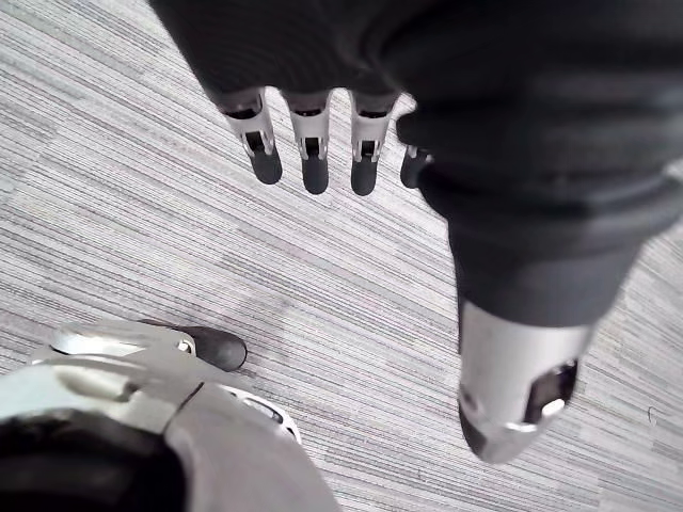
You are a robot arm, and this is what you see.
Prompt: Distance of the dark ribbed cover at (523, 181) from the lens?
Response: 52 millimetres

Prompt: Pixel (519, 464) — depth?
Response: 672 millimetres

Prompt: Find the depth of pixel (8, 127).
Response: 450 millimetres

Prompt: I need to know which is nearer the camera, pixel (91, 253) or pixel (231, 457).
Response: pixel (231, 457)

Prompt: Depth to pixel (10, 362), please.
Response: 415 millimetres

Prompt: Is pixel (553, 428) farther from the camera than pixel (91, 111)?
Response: yes

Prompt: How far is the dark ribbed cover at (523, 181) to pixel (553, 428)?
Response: 874 millimetres

